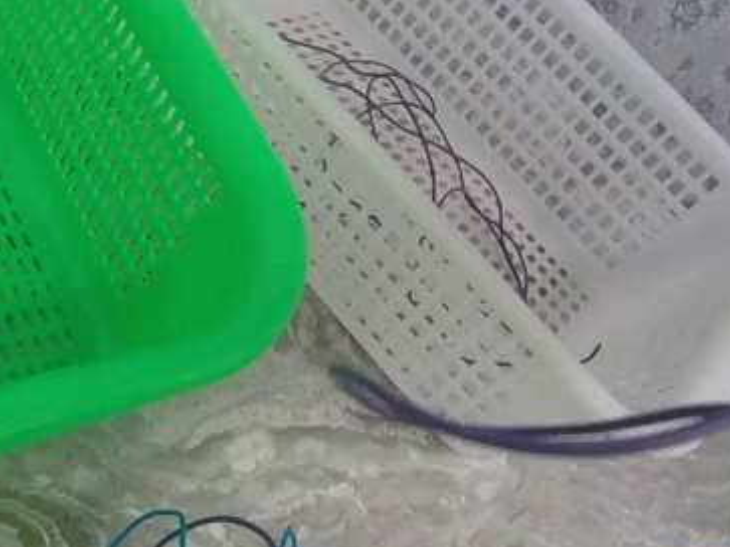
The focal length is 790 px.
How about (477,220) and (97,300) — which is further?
(477,220)

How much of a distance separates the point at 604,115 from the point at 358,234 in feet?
0.765

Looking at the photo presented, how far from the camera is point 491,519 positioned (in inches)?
14.00

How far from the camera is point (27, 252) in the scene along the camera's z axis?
0.984 ft

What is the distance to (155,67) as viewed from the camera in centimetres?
27.6

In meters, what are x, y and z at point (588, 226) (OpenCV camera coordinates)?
(0.136, -0.029, 0.504)

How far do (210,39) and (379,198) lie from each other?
9.2 cm

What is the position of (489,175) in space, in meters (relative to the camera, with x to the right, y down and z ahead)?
(0.077, -0.061, 0.514)

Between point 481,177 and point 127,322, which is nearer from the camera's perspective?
point 127,322

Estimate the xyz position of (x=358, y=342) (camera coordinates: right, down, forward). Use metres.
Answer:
(-0.004, 0.033, 0.376)

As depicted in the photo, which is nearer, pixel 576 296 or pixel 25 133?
pixel 25 133

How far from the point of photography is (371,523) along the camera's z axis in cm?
32.0

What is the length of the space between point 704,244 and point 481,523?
0.727 ft

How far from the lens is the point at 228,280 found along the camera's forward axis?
243mm

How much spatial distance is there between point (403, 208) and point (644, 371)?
0.483 feet

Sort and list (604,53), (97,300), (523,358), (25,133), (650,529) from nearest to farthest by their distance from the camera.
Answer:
(523,358)
(97,300)
(25,133)
(650,529)
(604,53)

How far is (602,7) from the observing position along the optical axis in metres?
0.702

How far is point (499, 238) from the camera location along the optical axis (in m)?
0.471

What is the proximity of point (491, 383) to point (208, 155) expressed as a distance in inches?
5.21

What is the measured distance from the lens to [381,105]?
47.1 centimetres

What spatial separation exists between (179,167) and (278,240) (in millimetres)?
53

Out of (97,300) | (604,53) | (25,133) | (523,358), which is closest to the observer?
(523,358)

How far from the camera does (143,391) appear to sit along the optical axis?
0.190 metres
